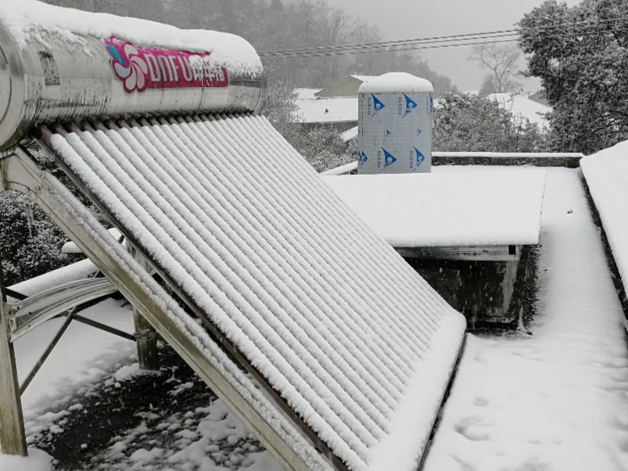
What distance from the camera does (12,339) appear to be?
3.90 meters

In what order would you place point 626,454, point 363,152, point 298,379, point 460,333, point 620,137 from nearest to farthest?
point 298,379 → point 626,454 → point 460,333 → point 363,152 → point 620,137

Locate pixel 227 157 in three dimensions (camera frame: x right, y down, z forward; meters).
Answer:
(-0.57, -0.52, 4.65)

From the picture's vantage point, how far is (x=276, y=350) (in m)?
3.39

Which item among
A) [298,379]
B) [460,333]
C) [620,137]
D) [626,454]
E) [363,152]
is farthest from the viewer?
[620,137]

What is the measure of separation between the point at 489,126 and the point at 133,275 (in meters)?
26.6

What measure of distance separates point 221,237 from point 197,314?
0.66 meters

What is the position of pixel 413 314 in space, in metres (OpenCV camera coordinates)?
(0.68, 0.54, 4.81)

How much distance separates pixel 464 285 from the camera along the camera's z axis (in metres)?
6.04

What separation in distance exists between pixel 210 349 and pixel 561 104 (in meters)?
24.3

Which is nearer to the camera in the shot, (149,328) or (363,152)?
(149,328)

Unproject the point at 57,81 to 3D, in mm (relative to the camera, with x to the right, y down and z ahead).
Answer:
(-1244, -745, 3382)

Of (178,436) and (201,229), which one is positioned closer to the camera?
(201,229)

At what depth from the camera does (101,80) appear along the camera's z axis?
373 cm

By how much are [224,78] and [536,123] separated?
2614cm

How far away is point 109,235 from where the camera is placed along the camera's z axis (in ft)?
11.1

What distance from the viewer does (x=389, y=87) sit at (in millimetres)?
12912

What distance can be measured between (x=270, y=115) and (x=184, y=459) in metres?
36.5

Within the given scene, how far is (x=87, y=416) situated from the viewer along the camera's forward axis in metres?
4.72

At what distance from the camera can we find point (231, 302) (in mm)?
3409

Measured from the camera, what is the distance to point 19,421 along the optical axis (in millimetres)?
4021

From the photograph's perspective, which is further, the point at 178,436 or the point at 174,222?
the point at 178,436

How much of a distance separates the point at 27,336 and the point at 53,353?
0.48 meters
